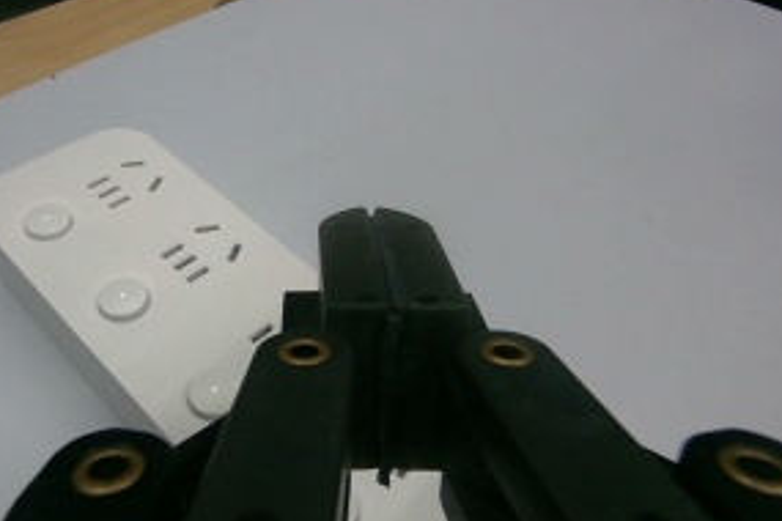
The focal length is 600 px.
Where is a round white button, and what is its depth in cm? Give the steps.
Location: (124, 294)
Edge pixels: (106, 317), (141, 282)
Size in the image = √((141 − 106)² + (317 − 282)²) = 49 px
Physical size ≈ 1.4 cm
Depth = focal length × physical size / size in the image = 600 × 1.4 / 49 = 17.1 cm
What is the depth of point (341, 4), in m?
0.370
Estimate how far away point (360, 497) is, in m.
0.143
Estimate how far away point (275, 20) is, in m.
0.351
